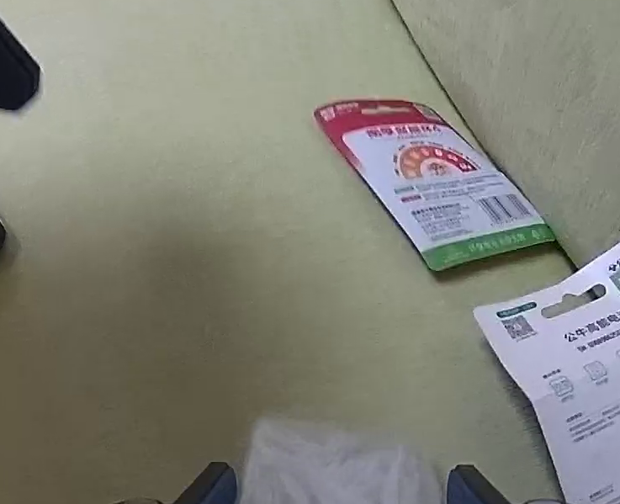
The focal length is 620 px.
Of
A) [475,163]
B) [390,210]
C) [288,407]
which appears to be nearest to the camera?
[288,407]

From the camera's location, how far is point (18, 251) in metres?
0.243

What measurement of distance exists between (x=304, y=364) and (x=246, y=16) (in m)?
0.271

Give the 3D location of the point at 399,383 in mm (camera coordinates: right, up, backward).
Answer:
(32, -47, -224)

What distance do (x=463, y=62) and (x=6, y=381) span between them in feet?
0.867

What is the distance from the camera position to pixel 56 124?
305 millimetres

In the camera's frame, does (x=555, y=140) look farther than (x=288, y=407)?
Yes

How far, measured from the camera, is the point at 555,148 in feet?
0.858

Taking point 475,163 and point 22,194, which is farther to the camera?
point 475,163

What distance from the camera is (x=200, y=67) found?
0.354m

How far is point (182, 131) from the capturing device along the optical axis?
1.011ft

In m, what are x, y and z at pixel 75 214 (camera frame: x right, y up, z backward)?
(-0.102, 0.018, -0.261)

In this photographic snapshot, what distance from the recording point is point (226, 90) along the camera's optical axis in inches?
13.30

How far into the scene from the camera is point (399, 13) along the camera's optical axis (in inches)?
16.78

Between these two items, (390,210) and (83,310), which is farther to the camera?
(390,210)

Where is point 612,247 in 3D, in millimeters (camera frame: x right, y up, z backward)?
(125, 4, -241)

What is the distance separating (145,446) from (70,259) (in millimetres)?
89

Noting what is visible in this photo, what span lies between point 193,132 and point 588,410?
22.1 cm

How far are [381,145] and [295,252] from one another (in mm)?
78

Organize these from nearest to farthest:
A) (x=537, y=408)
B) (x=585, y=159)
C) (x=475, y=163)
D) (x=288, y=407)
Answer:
(x=537, y=408), (x=288, y=407), (x=585, y=159), (x=475, y=163)

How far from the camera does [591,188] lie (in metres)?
0.245

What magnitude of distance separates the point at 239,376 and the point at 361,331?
0.164ft

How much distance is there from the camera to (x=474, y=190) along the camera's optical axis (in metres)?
0.291
